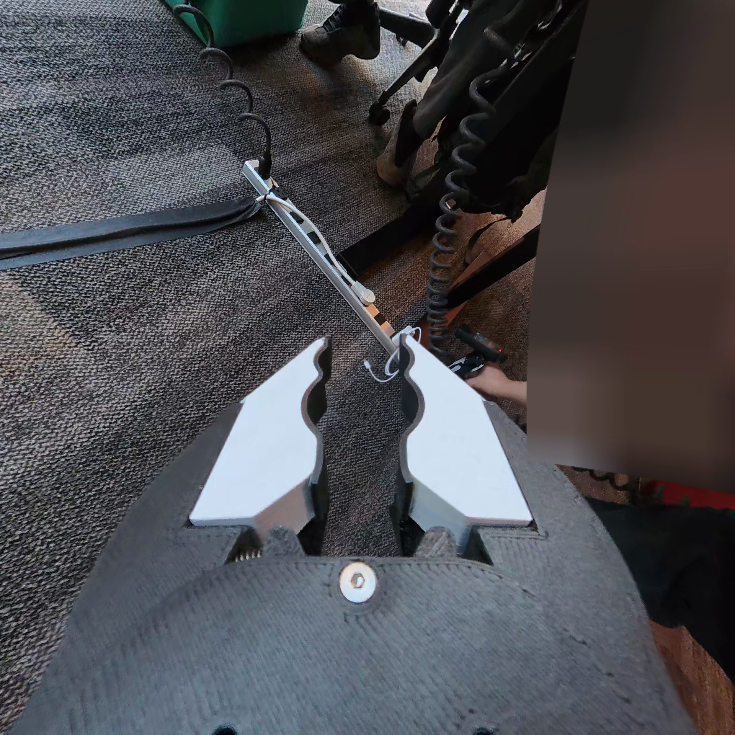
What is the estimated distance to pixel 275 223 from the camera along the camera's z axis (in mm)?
744

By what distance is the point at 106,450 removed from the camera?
471 mm

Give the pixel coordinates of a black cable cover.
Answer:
(119,231)

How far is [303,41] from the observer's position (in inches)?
38.37

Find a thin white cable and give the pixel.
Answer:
(368, 365)

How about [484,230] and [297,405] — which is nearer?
[297,405]

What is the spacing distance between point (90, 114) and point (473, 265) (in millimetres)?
1026

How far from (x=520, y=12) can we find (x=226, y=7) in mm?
657

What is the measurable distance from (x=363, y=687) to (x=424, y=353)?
0.094m

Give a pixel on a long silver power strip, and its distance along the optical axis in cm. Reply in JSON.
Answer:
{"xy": [318, 246], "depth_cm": 74.1}

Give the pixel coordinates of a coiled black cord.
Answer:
[249, 99]

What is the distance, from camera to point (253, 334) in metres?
0.637

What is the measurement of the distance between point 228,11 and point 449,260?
0.832m

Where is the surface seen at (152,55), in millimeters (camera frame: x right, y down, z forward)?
(-497, -722, 713)

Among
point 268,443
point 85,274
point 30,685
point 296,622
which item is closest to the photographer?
point 296,622

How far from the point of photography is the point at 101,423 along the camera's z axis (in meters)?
0.477

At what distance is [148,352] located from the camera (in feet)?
1.760

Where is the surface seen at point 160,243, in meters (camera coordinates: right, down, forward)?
(-0.401, -0.241, 0.599)

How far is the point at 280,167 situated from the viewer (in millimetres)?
802

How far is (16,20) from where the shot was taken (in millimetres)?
590

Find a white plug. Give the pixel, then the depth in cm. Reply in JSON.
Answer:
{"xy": [364, 294], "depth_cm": 74.2}

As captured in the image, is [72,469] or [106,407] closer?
[72,469]
